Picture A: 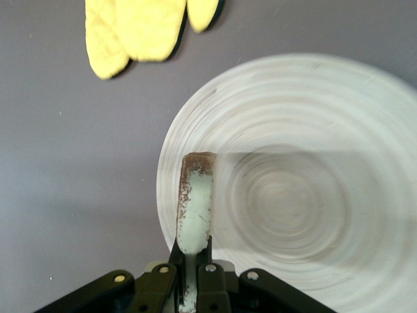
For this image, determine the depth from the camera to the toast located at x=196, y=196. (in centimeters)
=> 13.7 cm.
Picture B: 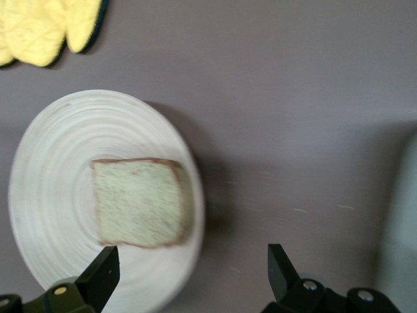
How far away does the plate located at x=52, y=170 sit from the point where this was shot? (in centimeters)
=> 37.6 cm.
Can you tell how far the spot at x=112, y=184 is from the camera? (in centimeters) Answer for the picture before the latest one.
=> 43.2 cm.
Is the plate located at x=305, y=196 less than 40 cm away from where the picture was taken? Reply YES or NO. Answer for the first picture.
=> YES.
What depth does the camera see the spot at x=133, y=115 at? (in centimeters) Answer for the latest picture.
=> 31.8 cm.
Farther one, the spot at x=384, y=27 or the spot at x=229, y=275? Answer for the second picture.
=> The spot at x=229, y=275.
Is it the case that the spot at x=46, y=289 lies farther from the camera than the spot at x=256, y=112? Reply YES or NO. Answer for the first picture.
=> YES.
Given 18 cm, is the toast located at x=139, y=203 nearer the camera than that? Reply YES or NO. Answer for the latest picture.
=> NO.
